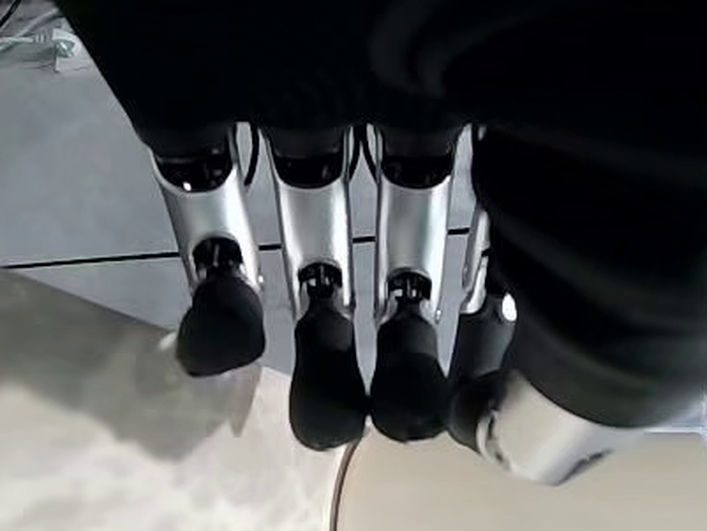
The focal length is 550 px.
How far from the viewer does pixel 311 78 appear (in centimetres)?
8.2

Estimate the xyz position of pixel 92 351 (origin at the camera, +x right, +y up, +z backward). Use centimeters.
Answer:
(-5.1, -1.7, -10.8)

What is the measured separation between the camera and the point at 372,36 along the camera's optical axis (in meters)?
0.072

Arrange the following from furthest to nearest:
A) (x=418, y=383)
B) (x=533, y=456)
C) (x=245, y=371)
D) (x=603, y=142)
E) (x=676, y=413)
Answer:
(x=245, y=371)
(x=418, y=383)
(x=533, y=456)
(x=676, y=413)
(x=603, y=142)

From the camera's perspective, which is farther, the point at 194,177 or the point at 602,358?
the point at 194,177

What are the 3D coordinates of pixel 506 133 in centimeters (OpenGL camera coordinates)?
(1.8, 1.5, -6.6)

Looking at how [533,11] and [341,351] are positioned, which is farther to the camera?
[341,351]

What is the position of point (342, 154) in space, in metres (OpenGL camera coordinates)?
(-0.002, 0.026, -0.138)

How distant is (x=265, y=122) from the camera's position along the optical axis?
0.092 metres

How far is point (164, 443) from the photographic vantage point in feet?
0.401

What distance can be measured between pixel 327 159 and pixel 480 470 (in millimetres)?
132

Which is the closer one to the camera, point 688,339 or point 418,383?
point 688,339

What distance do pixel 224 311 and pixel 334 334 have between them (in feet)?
0.115

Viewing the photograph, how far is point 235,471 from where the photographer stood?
14.5 centimetres

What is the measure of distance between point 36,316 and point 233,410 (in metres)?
0.063

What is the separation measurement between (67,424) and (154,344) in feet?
0.088

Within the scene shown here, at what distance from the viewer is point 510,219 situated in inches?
2.75

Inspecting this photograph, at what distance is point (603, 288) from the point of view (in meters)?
0.061

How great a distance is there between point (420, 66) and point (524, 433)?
6.4 centimetres

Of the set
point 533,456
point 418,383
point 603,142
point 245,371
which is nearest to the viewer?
point 603,142

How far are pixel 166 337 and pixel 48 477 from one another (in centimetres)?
4.0

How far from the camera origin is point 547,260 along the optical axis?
6.6cm

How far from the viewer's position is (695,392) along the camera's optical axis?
7.1 centimetres
